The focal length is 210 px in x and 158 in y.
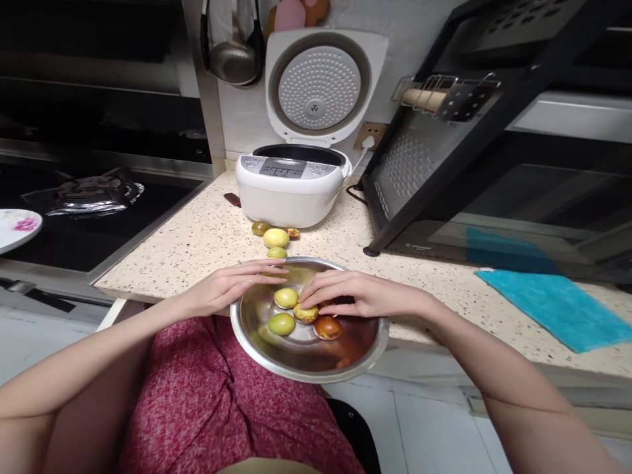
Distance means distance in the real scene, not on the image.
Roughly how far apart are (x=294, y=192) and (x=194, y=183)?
640 millimetres

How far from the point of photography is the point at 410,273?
44.6 centimetres

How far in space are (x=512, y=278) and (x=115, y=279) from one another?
0.747 meters

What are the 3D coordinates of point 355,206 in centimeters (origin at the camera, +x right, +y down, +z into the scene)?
(10.8, -11.6, 62.7)

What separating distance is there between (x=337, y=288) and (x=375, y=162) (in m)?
0.544

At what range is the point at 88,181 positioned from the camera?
436 millimetres

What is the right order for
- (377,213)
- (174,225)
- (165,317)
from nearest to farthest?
(165,317) → (174,225) → (377,213)

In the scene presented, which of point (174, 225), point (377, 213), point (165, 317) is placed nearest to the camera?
point (165, 317)

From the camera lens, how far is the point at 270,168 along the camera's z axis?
35.3 cm

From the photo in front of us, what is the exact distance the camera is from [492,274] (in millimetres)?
494

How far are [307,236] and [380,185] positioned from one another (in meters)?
0.283

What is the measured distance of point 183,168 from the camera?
2.249 ft

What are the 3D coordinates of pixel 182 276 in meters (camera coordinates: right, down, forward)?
(-0.230, 0.091, 0.322)

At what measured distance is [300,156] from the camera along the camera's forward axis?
485 millimetres

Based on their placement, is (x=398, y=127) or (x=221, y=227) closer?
(x=221, y=227)

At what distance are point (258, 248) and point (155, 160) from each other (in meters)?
0.691

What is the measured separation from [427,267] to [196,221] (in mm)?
517

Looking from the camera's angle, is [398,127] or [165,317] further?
[398,127]

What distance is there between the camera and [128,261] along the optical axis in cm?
32.2

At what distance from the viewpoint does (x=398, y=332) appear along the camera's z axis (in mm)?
335

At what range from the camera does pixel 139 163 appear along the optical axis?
65.9cm

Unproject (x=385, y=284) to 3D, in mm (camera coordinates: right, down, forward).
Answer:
(79, 75, 267)
